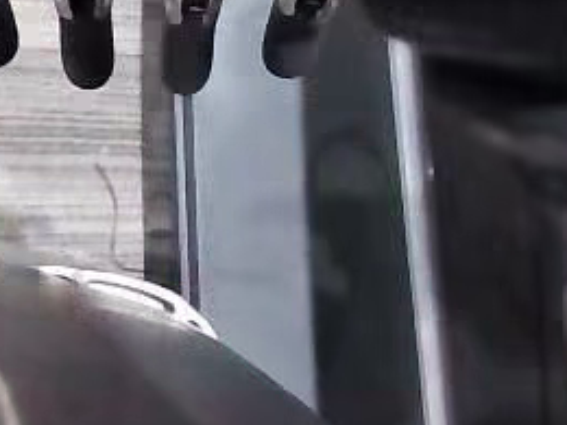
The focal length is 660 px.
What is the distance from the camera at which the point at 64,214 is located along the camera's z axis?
1.815ft

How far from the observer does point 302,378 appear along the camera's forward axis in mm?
502

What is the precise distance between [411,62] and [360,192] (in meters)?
0.114

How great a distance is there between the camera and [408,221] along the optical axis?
55.0 cm

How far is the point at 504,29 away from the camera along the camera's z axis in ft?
0.232

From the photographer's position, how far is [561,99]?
7.1 centimetres

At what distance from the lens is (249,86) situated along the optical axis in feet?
1.643

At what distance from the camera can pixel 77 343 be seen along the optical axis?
0.099 meters

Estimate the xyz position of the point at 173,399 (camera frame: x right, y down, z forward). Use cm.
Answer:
(-1.5, 2.7, 9.2)

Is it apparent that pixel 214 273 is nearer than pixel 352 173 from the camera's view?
Yes

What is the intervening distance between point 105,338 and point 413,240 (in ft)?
1.526

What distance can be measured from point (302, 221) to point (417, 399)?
0.559 feet

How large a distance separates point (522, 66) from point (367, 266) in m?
0.466

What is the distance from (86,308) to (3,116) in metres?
0.479

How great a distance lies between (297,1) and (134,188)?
18.16 inches

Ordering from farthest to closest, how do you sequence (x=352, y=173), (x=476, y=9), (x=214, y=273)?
1. (x=352, y=173)
2. (x=214, y=273)
3. (x=476, y=9)

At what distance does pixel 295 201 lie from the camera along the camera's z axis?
510mm

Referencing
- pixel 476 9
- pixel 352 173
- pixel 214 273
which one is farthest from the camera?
pixel 352 173

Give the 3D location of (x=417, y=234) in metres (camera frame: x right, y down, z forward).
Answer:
(0.103, 0.018, 0.552)

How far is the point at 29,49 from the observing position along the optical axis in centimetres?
54.8

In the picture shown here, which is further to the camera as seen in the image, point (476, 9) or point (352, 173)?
point (352, 173)

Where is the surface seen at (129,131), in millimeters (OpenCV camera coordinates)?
(-137, -73, 584)
